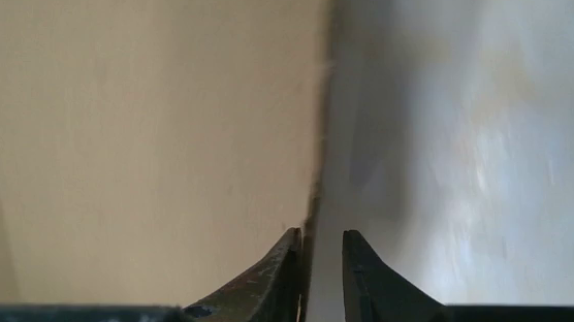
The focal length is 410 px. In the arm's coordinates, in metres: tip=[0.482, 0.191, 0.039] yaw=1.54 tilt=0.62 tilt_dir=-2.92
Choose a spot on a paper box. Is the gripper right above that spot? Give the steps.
Paper box: pixel (153, 110)
Spot straight below the gripper: (326, 224)
Offset right in the picture ≈ -0.070 m
Offset up in the picture ≈ 0.045 m
Picture right, in the arm's axes = (cos(yaw), sin(yaw)) = (cos(1.54), sin(1.54)) = (0.031, 1.000)
Picture up, in the arm's axes = (-sin(yaw), cos(yaw)) = (-1.000, 0.031)
Move = offset right × picture right + offset up × picture up = -0.070 × (0.031, 1.000) + 0.045 × (-1.000, 0.031) = (-0.047, -0.069) m
Goal = tip + move = (0.482, 0.191) + (-0.047, -0.069) = (0.435, 0.122) m
Length of the move = √((-0.047)² + (-0.069)²) = 0.083 m
Lined up (within 0.02 m)? 0.083 ≥ 0.02, so no
